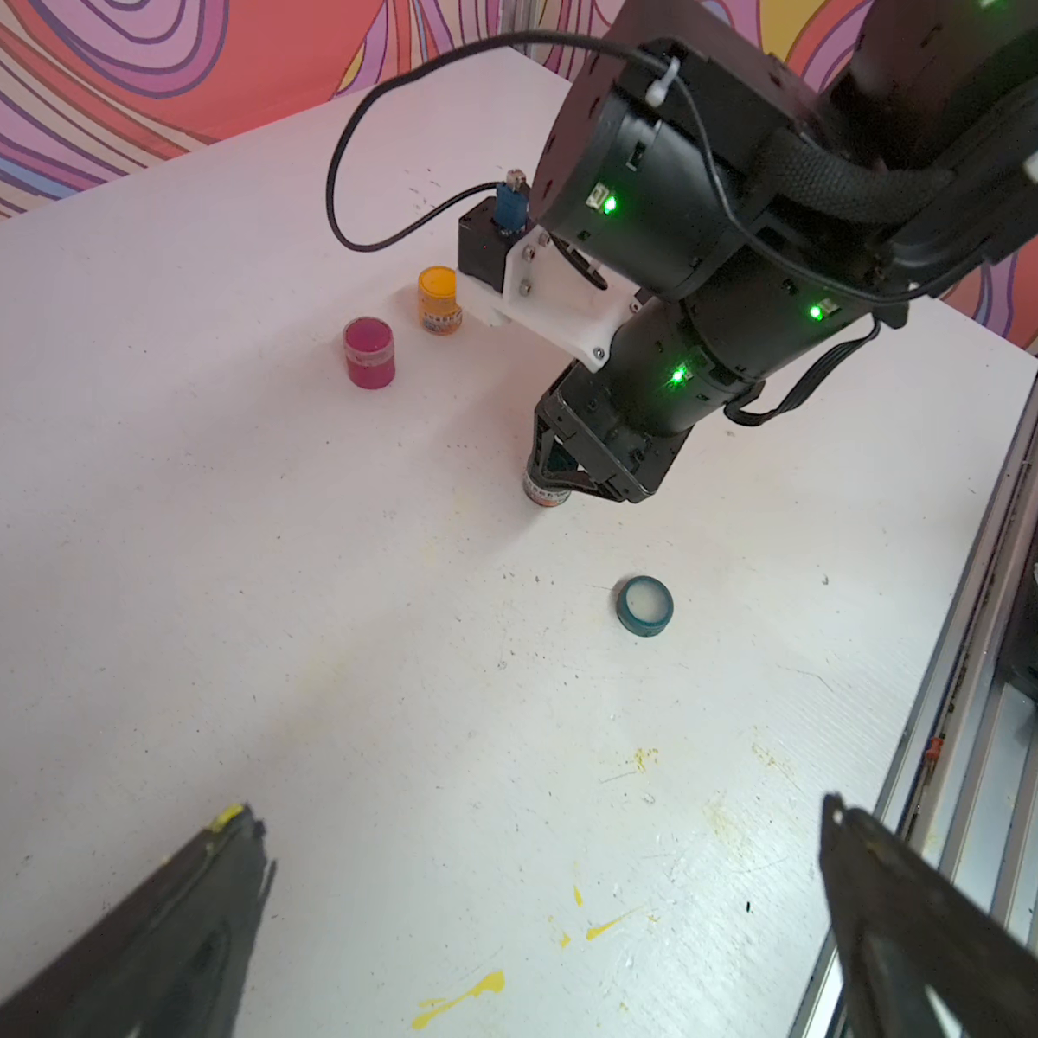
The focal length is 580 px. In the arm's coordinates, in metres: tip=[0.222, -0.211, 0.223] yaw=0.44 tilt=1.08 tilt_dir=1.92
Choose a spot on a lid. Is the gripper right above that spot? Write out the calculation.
Lid: pixel (644, 606)
Where the gripper would land: (465, 904)
Gap right in the picture ≈ 0.099 m
Gap up in the picture ≈ 0.143 m
Picture right, in the arm's axes = (cos(yaw), sin(yaw)) = (cos(0.44), sin(0.44)) = (0.905, 0.426)
Picture up, in the arm's axes = (-sin(yaw), cos(yaw)) = (-0.426, 0.905)
Move = gap right × picture right + gap up × picture up = 0.099 × (0.905, 0.426) + 0.143 × (-0.426, 0.905) = (0.029, 0.172) m
Goal = tip + move = (0.222, -0.211) + (0.029, 0.172) = (0.251, -0.039) m
Length of the move = √(0.029² + 0.172²) = 0.174 m
Lined up (within 0.02 m)? 0.174 ≥ 0.02, so no
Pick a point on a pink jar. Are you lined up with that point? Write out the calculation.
Pink jar: pixel (369, 354)
Where the gripper would land: (465, 904)
Gap right in the picture ≈ -0.084 m
Gap up in the picture ≈ 0.287 m
Picture right, in the arm's axes = (cos(yaw), sin(yaw)) = (cos(0.44), sin(0.44)) = (0.905, 0.426)
Picture up, in the arm's axes = (-sin(yaw), cos(yaw)) = (-0.426, 0.905)
Move = gap right × picture right + gap up × picture up = -0.084 × (0.905, 0.426) + 0.287 × (-0.426, 0.905) = (-0.198, 0.224) m
Goal = tip + move = (0.222, -0.211) + (-0.198, 0.224) = (0.024, 0.013) m
Length of the move = √((-0.198)² + 0.224²) = 0.299 m
Lined up (within 0.02 m)? 0.299 ≥ 0.02, so no
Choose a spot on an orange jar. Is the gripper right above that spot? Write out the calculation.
Orange jar: pixel (437, 299)
Where the gripper would land: (465, 904)
Gap right in the picture ≈ -0.045 m
Gap up in the picture ≈ 0.348 m
Picture right, in the arm's axes = (cos(yaw), sin(yaw)) = (cos(0.44), sin(0.44)) = (0.905, 0.426)
Picture up, in the arm's axes = (-sin(yaw), cos(yaw)) = (-0.426, 0.905)
Move = gap right × picture right + gap up × picture up = -0.045 × (0.905, 0.426) + 0.348 × (-0.426, 0.905) = (-0.189, 0.296) m
Goal = tip + move = (0.222, -0.211) + (-0.189, 0.296) = (0.033, 0.085) m
Length of the move = √((-0.189)² + 0.296²) = 0.351 m
Lined up (within 0.02 m)? 0.351 ≥ 0.02, so no
